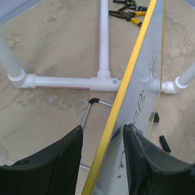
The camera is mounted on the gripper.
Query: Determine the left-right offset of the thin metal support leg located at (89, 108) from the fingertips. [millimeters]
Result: 54 mm to the left
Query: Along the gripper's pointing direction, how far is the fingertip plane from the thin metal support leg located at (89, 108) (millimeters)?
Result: approximately 178 mm
